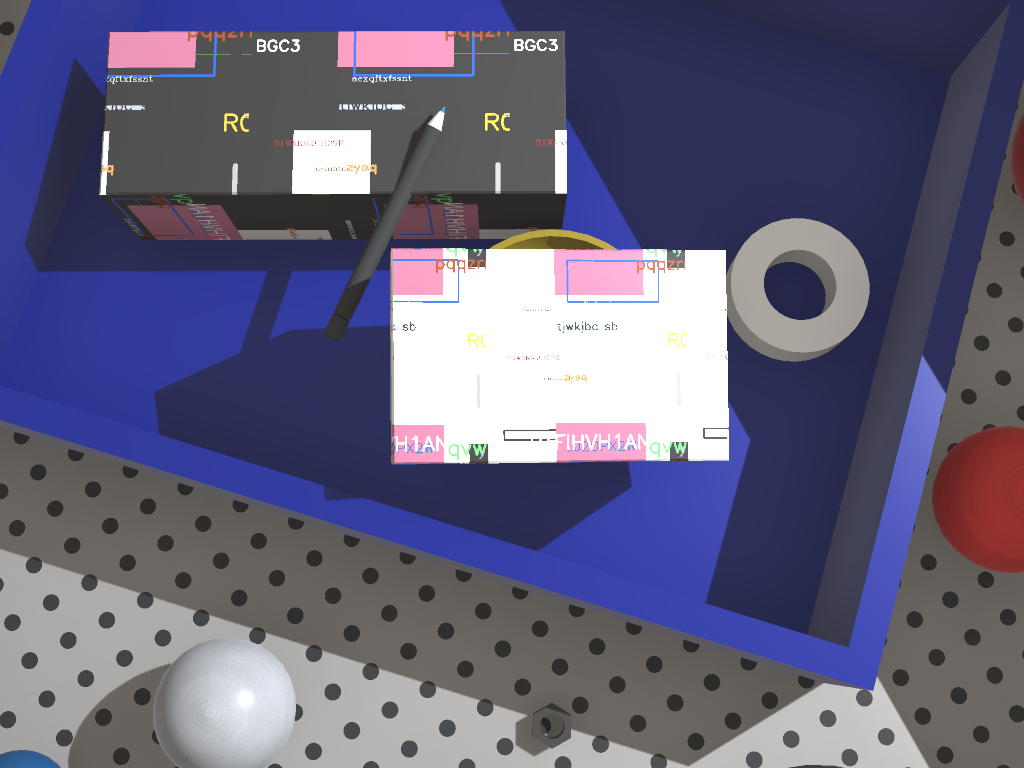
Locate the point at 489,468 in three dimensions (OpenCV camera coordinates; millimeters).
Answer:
(-10, 37, 566)

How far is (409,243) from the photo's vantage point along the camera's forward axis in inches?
23.04

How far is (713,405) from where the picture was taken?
0.478m

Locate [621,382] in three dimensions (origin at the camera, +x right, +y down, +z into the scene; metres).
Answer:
(0.041, -0.001, 0.475)

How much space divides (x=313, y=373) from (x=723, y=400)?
0.193 meters

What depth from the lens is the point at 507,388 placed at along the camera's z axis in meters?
0.471

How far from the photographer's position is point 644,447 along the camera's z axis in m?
0.475

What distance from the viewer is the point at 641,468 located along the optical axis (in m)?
0.566

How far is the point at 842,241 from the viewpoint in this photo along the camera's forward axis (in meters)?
0.567

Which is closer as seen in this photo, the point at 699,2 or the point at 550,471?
the point at 550,471

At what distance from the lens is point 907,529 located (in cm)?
49.0

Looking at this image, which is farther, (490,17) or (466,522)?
(490,17)

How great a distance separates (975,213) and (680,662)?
22.3cm

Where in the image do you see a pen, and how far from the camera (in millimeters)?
(385, 228), 523 millimeters

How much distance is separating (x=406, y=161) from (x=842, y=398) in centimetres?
22.0

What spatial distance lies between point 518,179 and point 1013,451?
0.229 metres

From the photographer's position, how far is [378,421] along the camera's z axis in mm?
570

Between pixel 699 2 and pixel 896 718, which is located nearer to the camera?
pixel 896 718
